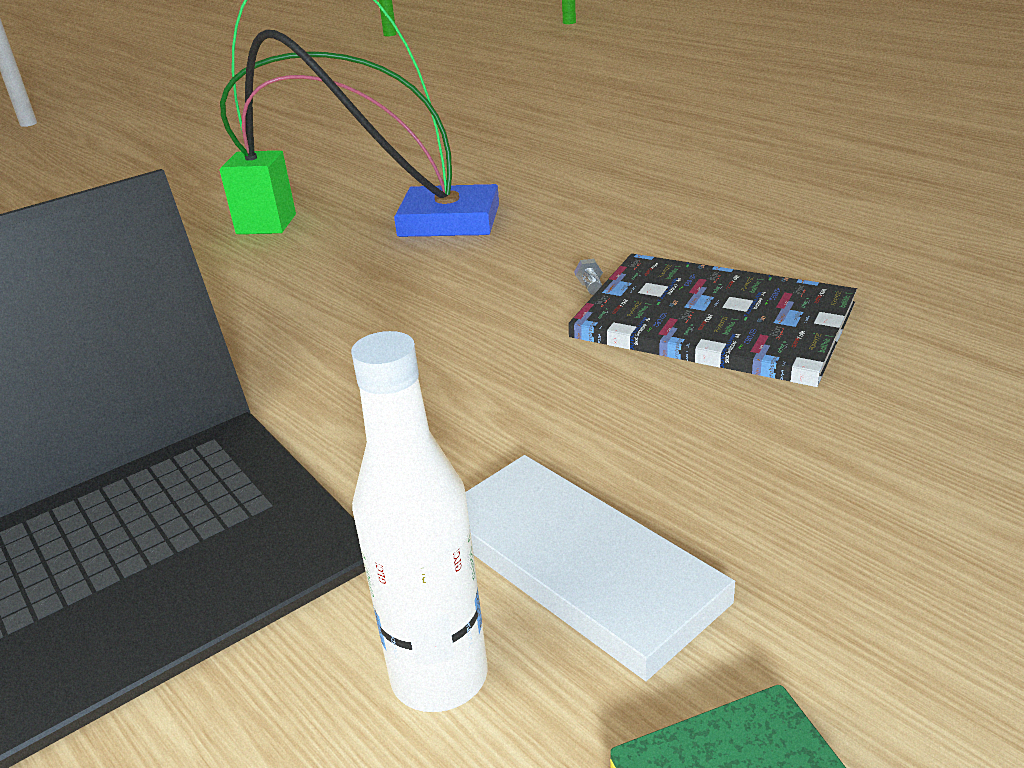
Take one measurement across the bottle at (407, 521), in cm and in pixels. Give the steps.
Real size ≈ 5.7 cm
Edges: (358, 532), (467, 509)
Apparent size = √((467 - 358)² + (532 - 509)²) = 111 px
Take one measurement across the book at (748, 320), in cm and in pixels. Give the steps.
Real size ≈ 23.2 cm
Edges: (598, 290), (838, 338)
Apparent size = √((838 - 598)² + (338 - 290)²) = 245 px
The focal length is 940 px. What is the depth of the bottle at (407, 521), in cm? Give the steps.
Depth = focal length × real size / apparent size = 940 × 5.7 / 111 = 48.3 cm
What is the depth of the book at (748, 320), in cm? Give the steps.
Depth = focal length × real size / apparent size = 940 × 23.2 / 245 = 89.0 cm
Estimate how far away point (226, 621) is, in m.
0.603
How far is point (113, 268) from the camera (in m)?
0.721
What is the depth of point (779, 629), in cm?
58.0
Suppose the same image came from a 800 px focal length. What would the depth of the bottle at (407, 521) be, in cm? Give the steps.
Depth = focal length × real size / apparent size = 800 × 5.7 / 111 = 41.1 cm
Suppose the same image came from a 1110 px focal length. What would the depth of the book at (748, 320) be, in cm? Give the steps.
Depth = focal length × real size / apparent size = 1110 × 23.2 / 245 = 105.1 cm
